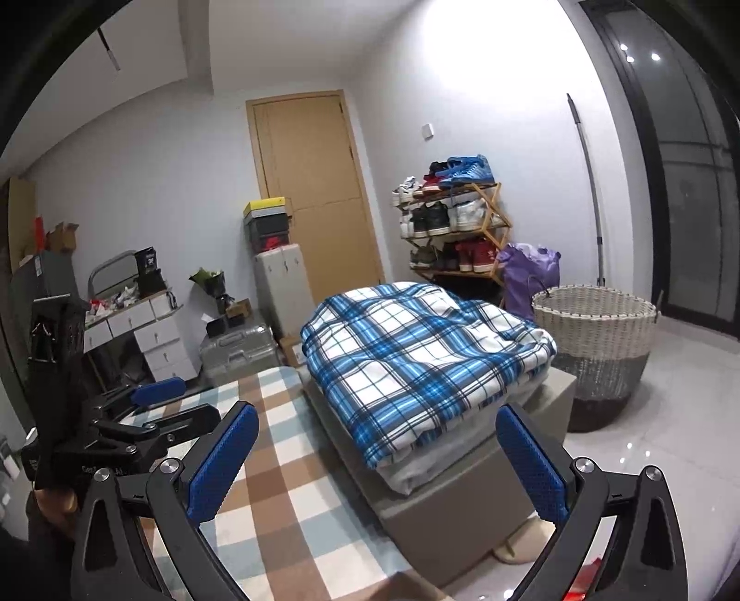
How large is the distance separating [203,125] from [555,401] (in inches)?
96.10

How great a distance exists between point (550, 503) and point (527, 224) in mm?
1264

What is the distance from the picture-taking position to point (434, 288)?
16.58 inches

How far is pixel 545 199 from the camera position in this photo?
940 millimetres

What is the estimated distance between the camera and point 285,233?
167.4 centimetres

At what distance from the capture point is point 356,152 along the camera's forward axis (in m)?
2.010

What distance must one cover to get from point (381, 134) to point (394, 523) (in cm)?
218.5

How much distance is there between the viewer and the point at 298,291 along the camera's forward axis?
1.715 metres

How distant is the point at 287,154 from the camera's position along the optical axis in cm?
179.2

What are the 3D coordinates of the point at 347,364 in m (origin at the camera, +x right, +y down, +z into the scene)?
(-0.033, 0.049, 0.304)

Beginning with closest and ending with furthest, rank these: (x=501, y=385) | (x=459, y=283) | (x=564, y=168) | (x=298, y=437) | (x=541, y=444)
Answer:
(x=541, y=444)
(x=501, y=385)
(x=298, y=437)
(x=564, y=168)
(x=459, y=283)

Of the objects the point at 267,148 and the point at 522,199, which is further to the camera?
the point at 267,148

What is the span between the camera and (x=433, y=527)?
0.814 feet

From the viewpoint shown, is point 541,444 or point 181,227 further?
point 181,227

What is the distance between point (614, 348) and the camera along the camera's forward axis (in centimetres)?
55.7

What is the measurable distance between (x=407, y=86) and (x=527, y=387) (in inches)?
72.50

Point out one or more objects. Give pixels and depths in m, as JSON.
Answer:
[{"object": "wooden door", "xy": [319, 185], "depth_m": 1.959}, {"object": "rug", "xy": [278, 463], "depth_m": 0.380}, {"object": "basket", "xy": [601, 342], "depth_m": 0.577}, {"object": "plaid quilt", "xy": [416, 356], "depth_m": 0.301}]

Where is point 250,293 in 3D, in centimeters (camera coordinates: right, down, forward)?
(-92.0, -18.0, 191.9)
